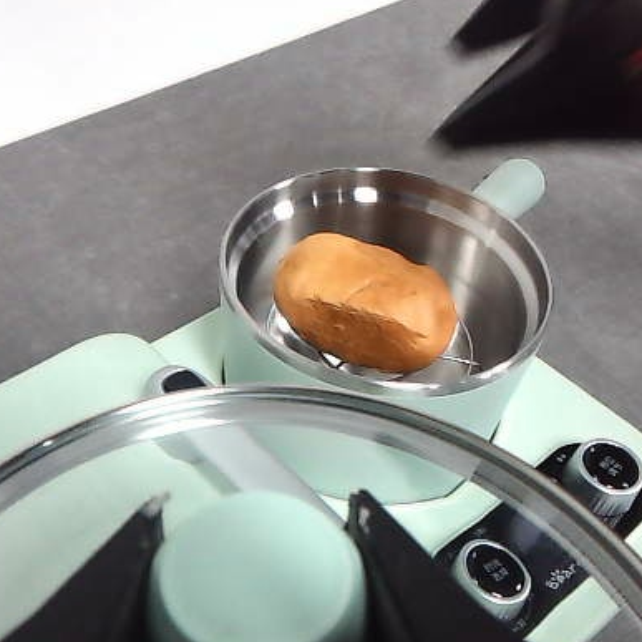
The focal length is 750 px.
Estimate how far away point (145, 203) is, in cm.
61.1
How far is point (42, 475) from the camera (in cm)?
15.8
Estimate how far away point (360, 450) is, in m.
0.342
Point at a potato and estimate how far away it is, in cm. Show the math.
Position in the image: (364, 301)
Edge pixels: (277, 267), (450, 342)
Size in pixels = sqrt((450 - 277)^2 + (342 - 267)^2) = 189 px
Real size ≈ 9.0 cm
Depth = focal length * real size / size in pixels = 750 * 9.0 / 189 = 35.7 cm
